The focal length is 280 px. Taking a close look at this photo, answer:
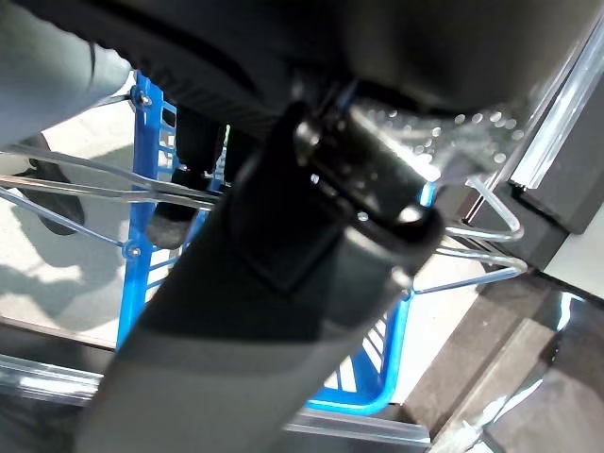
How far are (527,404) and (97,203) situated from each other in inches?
50.29

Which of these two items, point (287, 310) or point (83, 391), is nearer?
point (287, 310)

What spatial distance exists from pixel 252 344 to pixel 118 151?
585 mm

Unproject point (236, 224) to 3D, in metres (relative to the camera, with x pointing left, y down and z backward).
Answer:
(0.012, -0.004, -0.052)

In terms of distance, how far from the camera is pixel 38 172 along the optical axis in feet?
1.558

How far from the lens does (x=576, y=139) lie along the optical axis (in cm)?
58.6

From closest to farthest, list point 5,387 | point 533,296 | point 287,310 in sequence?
point 287,310 → point 5,387 → point 533,296

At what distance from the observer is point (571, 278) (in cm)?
68.2

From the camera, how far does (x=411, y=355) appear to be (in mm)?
942

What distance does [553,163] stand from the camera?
1.925ft

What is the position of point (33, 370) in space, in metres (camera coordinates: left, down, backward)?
(0.479, 0.222, -0.497)

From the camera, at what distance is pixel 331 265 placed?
0.051 metres

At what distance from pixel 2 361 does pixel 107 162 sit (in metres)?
0.389

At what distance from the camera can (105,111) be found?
0.480 m

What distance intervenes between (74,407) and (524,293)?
1094 millimetres

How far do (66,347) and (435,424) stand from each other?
40.06 inches

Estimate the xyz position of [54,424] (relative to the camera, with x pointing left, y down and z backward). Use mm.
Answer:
(425, 305, -477)

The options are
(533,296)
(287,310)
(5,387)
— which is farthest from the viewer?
(533,296)

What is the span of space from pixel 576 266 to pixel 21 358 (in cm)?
119.6

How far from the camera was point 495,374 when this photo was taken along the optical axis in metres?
0.851

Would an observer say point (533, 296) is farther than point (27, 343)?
Yes

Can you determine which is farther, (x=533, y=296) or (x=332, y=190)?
(x=533, y=296)

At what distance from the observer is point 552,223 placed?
0.669 m
